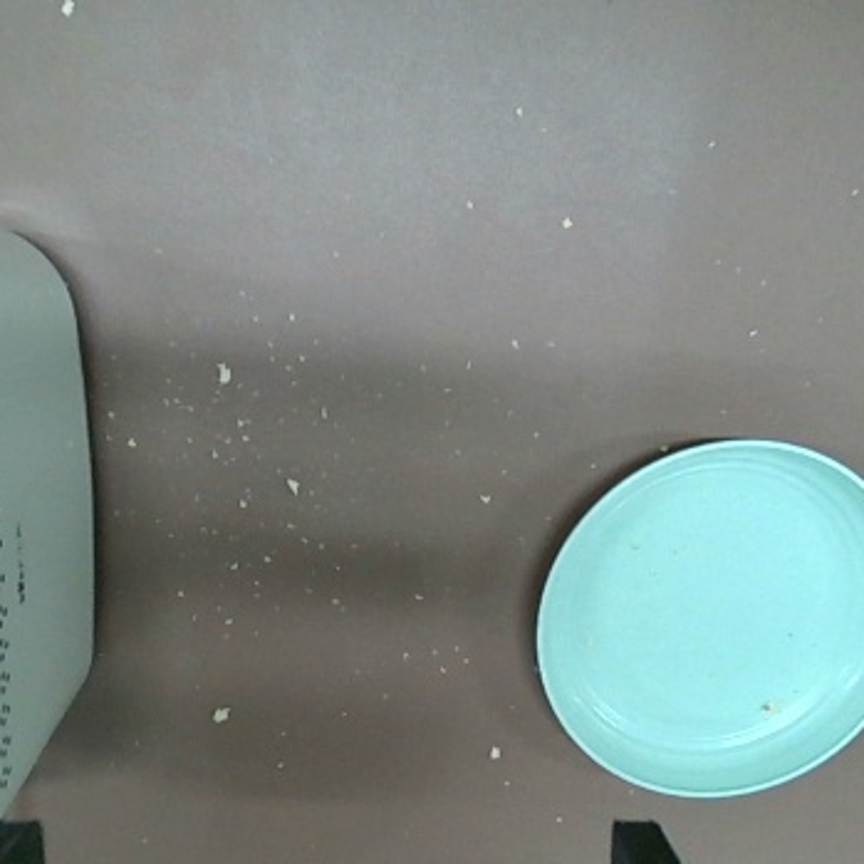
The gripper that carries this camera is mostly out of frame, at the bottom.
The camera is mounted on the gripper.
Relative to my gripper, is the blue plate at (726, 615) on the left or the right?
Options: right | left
right
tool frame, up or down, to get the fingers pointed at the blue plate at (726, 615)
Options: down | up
down
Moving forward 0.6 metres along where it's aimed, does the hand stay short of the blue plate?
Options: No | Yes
No
